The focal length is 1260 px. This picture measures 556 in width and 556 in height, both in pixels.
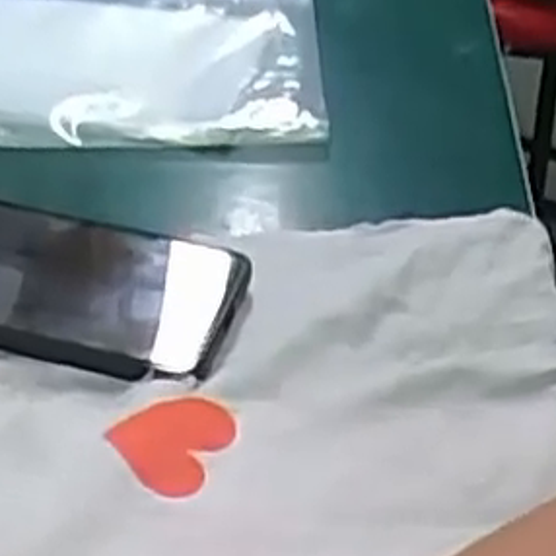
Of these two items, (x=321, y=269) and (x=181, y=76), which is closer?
(x=321, y=269)

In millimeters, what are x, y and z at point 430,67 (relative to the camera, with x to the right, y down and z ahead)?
(85, -117, 690)

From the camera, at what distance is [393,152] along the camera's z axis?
622 millimetres

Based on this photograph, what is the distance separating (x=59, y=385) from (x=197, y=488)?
2.82 inches

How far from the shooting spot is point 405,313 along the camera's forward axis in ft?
1.646

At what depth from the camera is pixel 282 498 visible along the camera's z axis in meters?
0.425

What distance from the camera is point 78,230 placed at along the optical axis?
0.525m

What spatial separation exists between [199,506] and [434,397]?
0.096 metres

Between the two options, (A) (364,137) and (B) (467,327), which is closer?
(B) (467,327)

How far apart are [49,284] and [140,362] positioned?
0.060 metres

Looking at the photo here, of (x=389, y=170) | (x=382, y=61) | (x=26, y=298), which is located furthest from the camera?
(x=382, y=61)

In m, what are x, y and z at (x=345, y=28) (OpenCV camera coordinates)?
(0.038, -0.143, 0.711)

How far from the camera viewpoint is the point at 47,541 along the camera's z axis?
410 mm

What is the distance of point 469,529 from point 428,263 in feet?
0.476

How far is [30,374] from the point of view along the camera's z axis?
0.468 metres

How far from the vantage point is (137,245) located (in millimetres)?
515

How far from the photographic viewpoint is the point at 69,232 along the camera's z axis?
52.5 cm

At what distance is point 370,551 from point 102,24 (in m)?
0.394

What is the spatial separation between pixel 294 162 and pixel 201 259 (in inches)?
4.16

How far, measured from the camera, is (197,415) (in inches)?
17.53

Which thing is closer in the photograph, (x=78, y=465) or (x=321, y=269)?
(x=78, y=465)

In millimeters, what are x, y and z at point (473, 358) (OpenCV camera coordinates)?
(74, 31, 482)

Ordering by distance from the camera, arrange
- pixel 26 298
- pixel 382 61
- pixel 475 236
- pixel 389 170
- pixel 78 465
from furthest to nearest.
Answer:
pixel 382 61, pixel 389 170, pixel 475 236, pixel 26 298, pixel 78 465
